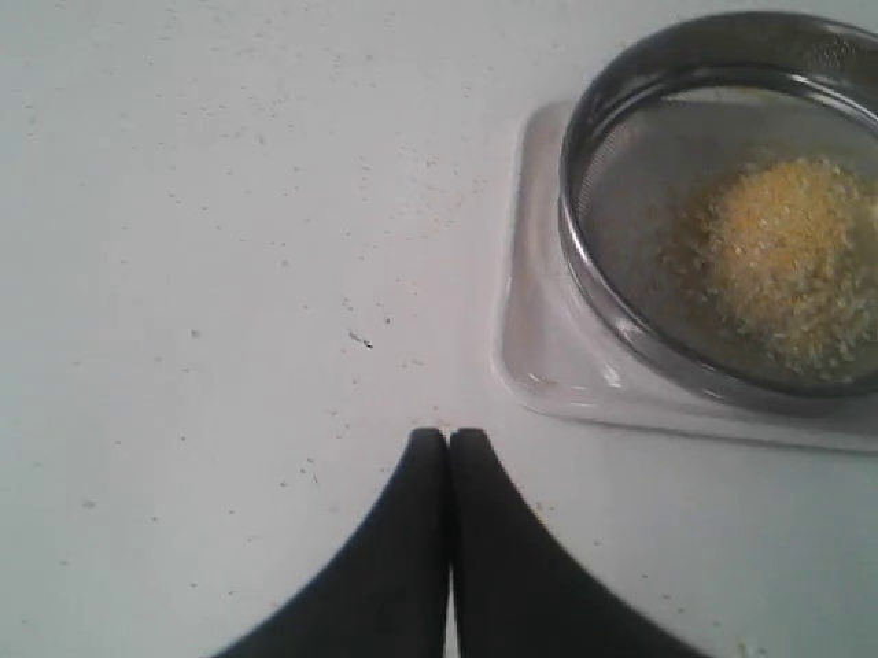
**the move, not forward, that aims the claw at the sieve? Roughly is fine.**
Right by 161 mm / up by 44 mm.

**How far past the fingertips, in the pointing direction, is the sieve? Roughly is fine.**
Approx. 305 mm.

